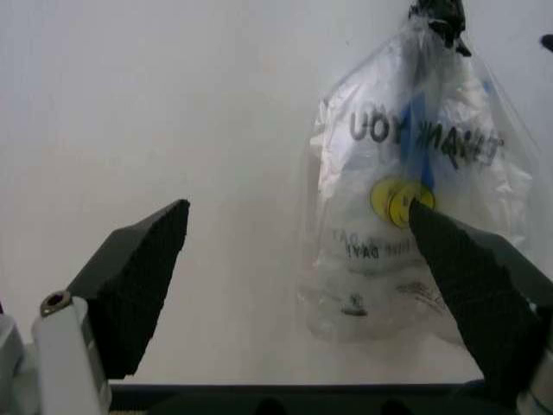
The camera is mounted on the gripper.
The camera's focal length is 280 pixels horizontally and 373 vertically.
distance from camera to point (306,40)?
About 16.8 inches from the camera.
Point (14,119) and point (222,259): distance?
My estimate is 15.1 inches.
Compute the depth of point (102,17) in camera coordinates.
Close to 16.5 inches.
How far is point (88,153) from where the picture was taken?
18.5 inches.
